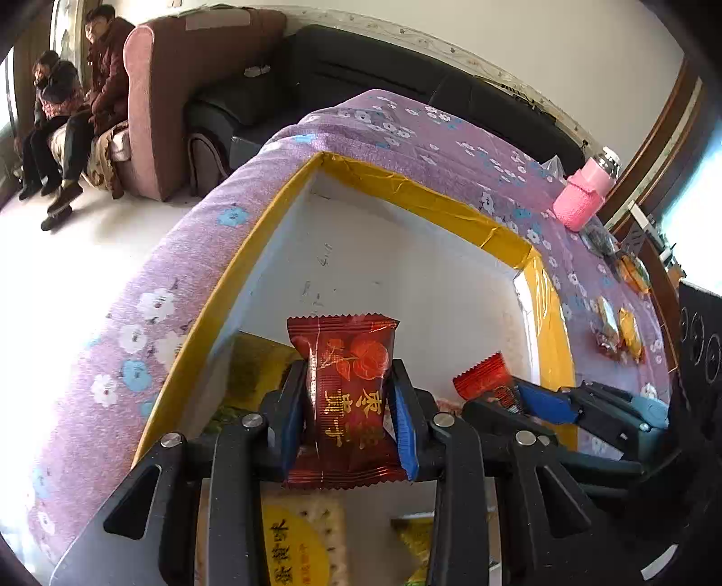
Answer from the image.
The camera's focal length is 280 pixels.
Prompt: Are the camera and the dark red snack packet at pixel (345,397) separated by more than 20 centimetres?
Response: no

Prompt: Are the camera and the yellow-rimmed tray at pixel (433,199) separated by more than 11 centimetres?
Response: yes

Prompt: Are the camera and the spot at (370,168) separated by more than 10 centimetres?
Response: yes

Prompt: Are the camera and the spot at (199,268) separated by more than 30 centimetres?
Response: no

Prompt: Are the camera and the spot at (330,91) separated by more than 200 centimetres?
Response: no

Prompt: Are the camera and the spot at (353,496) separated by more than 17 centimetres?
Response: no

